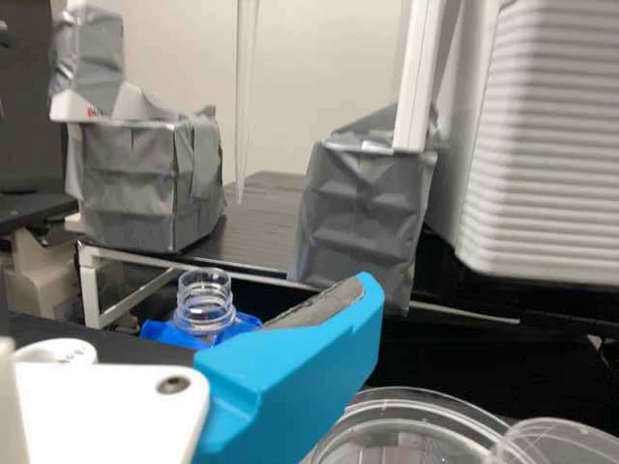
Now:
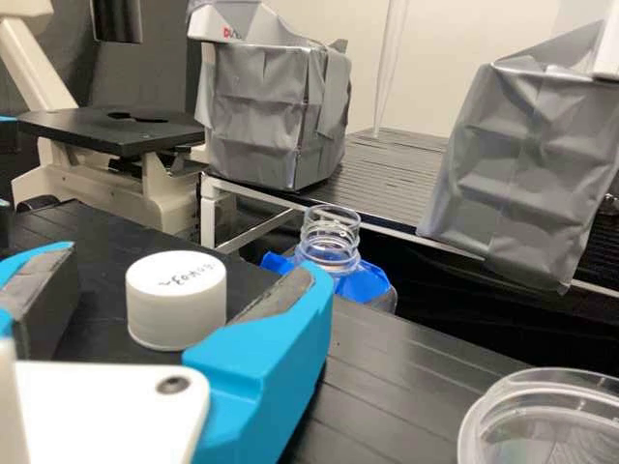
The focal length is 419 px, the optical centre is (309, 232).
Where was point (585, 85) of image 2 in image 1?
[390, 156]
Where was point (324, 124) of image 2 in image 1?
[198, 187]
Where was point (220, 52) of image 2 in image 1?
[85, 130]
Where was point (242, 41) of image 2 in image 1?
[107, 119]
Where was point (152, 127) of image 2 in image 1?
[20, 200]
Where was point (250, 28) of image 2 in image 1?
[114, 106]
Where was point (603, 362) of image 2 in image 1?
[465, 360]
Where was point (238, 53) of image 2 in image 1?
[104, 131]
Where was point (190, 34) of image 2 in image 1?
[52, 117]
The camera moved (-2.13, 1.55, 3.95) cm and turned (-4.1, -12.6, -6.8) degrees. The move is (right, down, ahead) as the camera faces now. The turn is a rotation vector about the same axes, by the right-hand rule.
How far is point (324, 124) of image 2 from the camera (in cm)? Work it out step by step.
Same point in image 1: (198, 187)
Lens distortion: small
Corrected for the turn = (198, 187) rotated by (4.1, 12.6, 6.8) degrees = (299, 151)
Shift in y = 151 - 124 = 27 px
Pixels from centre = 151 - 232 = -81 px
Depth = (focal length · move down - pixels from centre · move ahead) / shift = (419 · 1.55 - (-81) · 3.95) / 27 = (649.45 - (-319.95)) / 27 = 969.4 / 27 = 35.9 cm
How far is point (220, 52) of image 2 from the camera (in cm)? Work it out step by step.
Same point in image 1: (85, 130)
Lens distortion: small
Corrected for the turn = (85, 130) rotated by (4.1, 12.6, 6.8) degrees = (203, 88)
Shift in y = 88 - 52 = 36 px
Pixels from centre = 88 - 232 = -144 px
Depth = (focal length · move down - pixels from centre · move ahead) / shift = (419 · 1.55 - (-144) · 3.95) / 36 = (649.45 - (-568.8)) / 36 = 1218.25 / 36 = 33.8 cm
